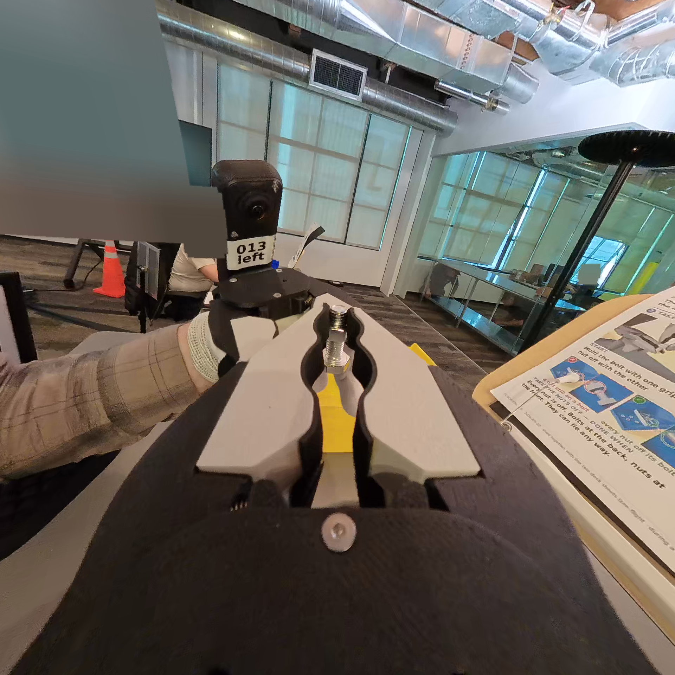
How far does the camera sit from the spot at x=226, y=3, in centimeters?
329.0cm
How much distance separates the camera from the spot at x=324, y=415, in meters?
0.379m
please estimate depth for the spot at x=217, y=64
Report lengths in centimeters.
377.3cm
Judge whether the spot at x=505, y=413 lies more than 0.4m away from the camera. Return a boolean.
false
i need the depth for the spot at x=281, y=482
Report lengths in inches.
2.7in
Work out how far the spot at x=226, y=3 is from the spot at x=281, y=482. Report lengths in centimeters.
522.6cm
